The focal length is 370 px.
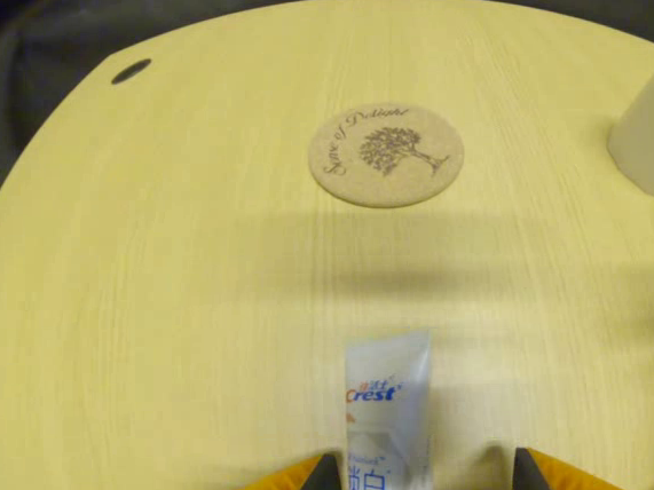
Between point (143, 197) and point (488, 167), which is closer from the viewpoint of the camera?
point (488, 167)

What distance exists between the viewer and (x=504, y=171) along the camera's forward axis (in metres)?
0.210

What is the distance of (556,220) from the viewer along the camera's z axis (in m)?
0.187

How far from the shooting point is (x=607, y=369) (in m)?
0.139

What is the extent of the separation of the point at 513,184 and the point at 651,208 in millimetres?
110

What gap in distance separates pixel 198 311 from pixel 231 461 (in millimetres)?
90

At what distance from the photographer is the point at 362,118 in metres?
0.248

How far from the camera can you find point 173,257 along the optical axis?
0.213 meters

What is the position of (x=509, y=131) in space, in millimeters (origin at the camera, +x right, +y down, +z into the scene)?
(122, -100, 231)

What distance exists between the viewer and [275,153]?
242mm

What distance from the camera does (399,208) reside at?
0.205m

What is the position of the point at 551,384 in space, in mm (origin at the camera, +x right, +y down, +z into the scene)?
(108, 75, 142)

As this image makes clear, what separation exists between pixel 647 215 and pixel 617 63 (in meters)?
0.294

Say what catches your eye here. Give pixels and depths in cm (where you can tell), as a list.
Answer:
- toothpaste [389, 463]
- coaster [386, 153]: 22.5 cm
- bench [154, 267]: 21.3 cm

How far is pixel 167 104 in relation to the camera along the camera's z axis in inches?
12.23

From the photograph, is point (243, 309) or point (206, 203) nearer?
point (243, 309)

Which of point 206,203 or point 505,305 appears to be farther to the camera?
point 206,203

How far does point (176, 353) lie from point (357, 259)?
0.375 feet
